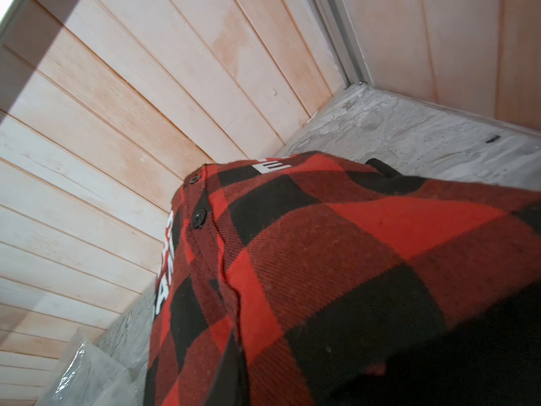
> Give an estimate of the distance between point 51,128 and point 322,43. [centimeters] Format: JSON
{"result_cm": 43}
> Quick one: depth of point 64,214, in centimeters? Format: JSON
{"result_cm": 38}
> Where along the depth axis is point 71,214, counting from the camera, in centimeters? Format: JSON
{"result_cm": 38}
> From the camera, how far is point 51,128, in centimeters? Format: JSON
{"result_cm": 31}
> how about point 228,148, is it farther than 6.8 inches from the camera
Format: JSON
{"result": true}
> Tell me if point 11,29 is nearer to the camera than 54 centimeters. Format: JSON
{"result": true}
